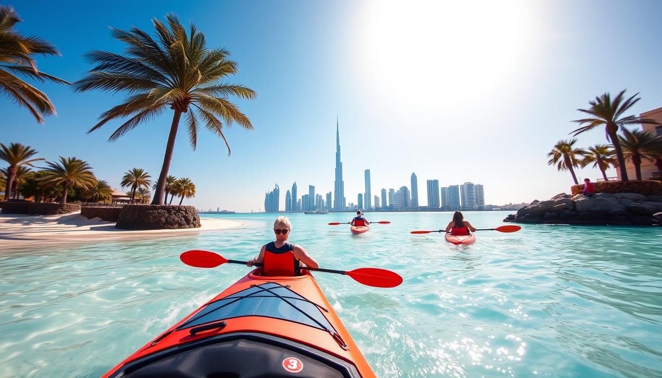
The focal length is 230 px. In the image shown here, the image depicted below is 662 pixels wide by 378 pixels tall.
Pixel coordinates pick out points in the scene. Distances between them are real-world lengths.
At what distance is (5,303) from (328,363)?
6162 mm

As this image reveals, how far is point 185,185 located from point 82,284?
42189 mm

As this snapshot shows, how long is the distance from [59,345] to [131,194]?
52.3 m

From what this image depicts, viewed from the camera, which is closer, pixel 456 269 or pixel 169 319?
pixel 169 319

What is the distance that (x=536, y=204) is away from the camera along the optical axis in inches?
790

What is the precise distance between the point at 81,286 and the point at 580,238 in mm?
17816

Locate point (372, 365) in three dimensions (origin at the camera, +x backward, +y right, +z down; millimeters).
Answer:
(-2674, 480, 2067)

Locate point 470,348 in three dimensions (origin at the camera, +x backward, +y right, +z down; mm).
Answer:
(-2920, 1780, 2031)

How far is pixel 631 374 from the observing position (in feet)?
7.89

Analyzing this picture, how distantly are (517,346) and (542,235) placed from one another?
42.4 feet

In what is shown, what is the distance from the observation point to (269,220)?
137ft

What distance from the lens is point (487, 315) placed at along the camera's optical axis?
3727 mm

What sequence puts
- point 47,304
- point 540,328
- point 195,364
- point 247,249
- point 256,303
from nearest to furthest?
point 195,364 < point 256,303 < point 540,328 < point 47,304 < point 247,249

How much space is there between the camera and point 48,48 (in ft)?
36.3

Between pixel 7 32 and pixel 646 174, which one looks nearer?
pixel 7 32

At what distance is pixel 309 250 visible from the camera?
31.7 ft

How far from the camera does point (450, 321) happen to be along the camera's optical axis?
3.58 m

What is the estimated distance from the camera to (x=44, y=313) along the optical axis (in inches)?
145

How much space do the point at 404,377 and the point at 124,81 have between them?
57.9 feet

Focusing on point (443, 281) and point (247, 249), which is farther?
point (247, 249)

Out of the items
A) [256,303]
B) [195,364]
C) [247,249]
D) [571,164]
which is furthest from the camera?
[571,164]

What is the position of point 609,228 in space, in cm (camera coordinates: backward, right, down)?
(-1419, 1725, 243)

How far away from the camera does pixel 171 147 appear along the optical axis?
13.6 m
